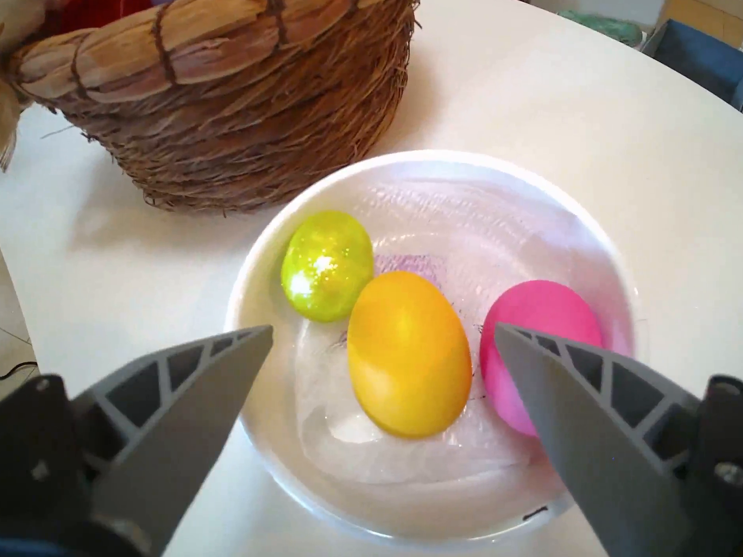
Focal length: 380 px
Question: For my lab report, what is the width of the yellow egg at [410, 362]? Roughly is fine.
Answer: 38 mm

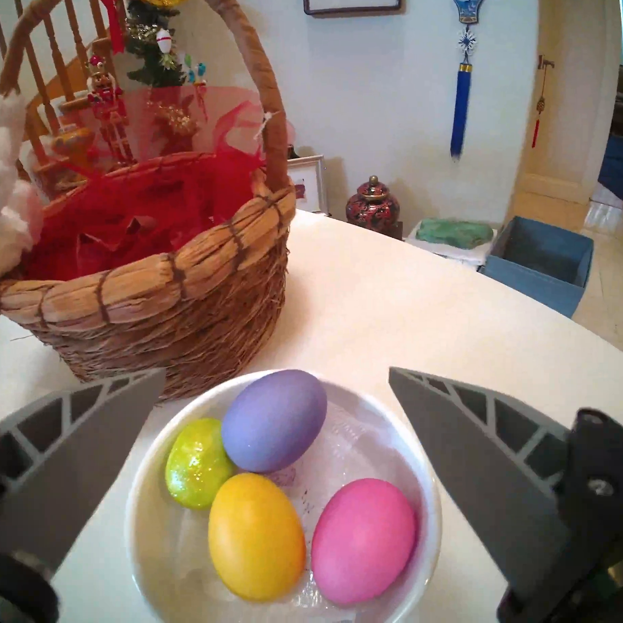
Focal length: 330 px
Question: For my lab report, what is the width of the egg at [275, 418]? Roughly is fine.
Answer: 53 mm

